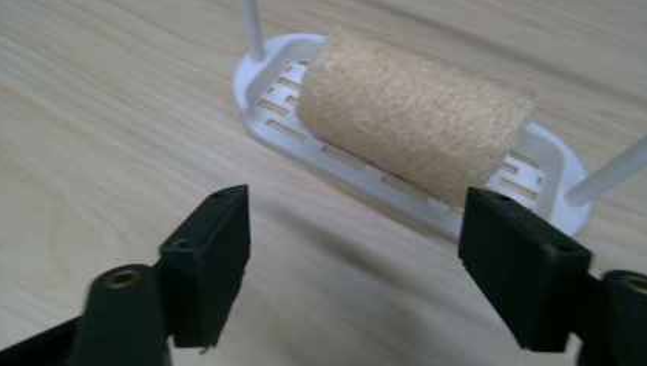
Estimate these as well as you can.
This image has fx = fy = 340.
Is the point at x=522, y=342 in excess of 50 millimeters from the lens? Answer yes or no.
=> Yes.
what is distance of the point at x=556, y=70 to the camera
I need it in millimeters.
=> 193 millimeters.
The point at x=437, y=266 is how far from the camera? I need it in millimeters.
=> 138 millimeters.
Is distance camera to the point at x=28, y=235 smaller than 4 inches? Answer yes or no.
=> No.
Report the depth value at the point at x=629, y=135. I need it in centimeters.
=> 17.3 centimeters.
